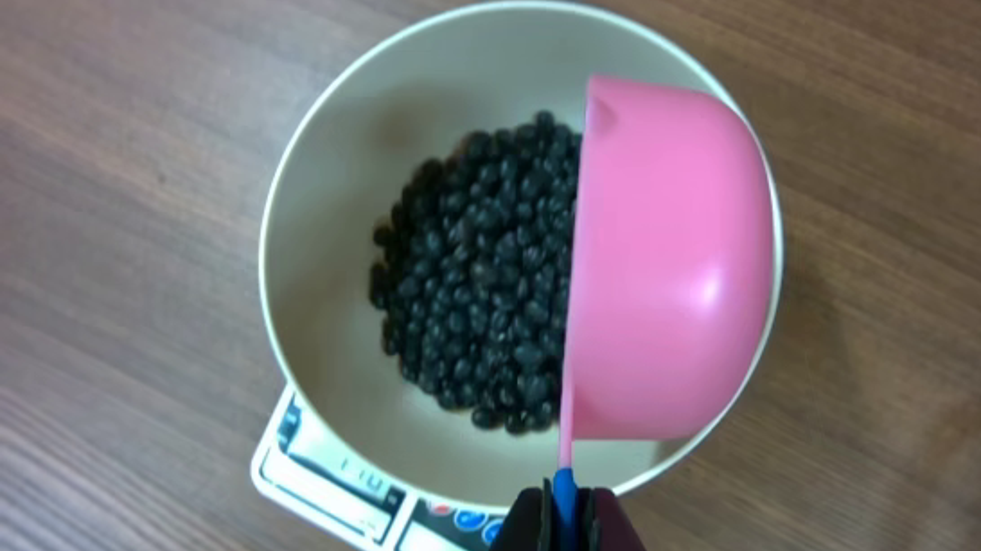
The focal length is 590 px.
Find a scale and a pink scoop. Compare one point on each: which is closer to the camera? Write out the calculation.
Scale: at (428, 537), depth ≈ 25.7 cm
Pink scoop: at (672, 268), depth ≈ 8.7 cm
Compare the depths: 8.7 < 25.7
Answer: pink scoop
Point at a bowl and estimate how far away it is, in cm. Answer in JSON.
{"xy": [496, 61], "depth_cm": 21.4}
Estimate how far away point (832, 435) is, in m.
0.271
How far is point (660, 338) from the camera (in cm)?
8.8
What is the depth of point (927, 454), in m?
0.267
